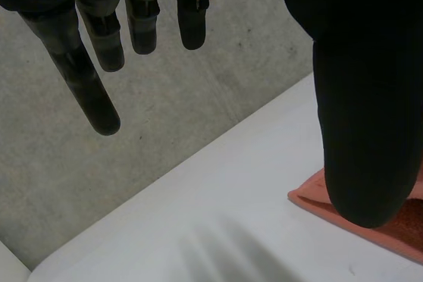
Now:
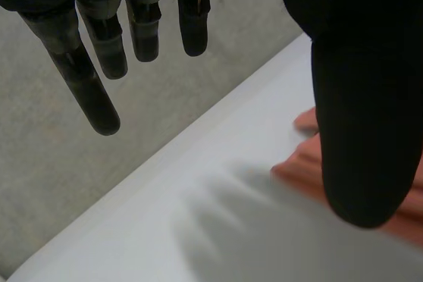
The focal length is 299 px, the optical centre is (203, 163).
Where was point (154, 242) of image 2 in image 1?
[192, 241]
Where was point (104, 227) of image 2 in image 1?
[135, 228]
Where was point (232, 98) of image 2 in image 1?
[244, 128]
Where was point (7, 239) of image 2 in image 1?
[35, 235]
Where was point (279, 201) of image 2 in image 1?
[292, 216]
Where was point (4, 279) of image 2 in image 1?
[30, 271]
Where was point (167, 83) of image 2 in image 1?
[189, 109]
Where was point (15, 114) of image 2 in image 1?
[57, 125]
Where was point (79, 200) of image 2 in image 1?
[103, 204]
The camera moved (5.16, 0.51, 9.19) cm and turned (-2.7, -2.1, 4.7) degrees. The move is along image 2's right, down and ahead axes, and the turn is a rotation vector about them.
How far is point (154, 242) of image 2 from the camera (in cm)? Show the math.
Match in image 1: (192, 241)
Lens distortion: small
With the camera's turn undone = (192, 241) rotated by (2.7, 2.1, -4.7) degrees = (209, 226)
Parallax in x = 209 - 154 = 55 px
Pixels from centre = 209 - 203 = 6 px
Depth = (focal length × move right - pixels from centre × move ahead) / parallax = (299 × 5.16 - 6 × 9.19) / 55 = (1542.84 - 55.14) / 55 = 1487.7 / 55 = 27.0 cm
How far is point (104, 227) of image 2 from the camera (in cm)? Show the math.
Match in image 1: (135, 228)
Lens distortion: small
With the camera's turn undone = (135, 228) rotated by (2.7, 2.1, -4.7) degrees = (152, 218)
Parallax in x = 152 - 104 = 48 px
Pixels from centre = 152 - 203 = -51 px
Depth = (focal length × move right - pixels from centre × move ahead) / parallax = (299 × 5.16 - (-51) × 9.19) / 48 = (1542.84 - (-468.69)) / 48 = 2011.53 / 48 = 41.9 cm
